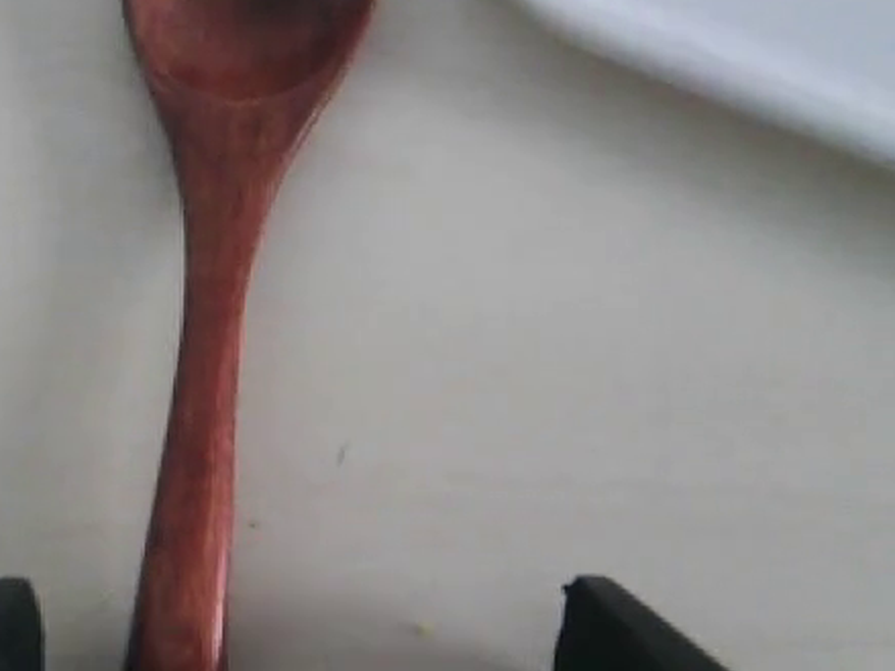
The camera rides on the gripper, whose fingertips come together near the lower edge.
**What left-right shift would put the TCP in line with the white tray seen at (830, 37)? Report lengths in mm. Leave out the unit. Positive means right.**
86

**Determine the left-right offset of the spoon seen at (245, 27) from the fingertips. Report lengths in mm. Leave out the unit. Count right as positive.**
-8

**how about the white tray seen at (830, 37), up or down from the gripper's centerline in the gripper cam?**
up

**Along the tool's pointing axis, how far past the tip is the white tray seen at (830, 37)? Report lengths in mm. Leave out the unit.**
71

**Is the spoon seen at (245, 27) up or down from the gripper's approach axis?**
up

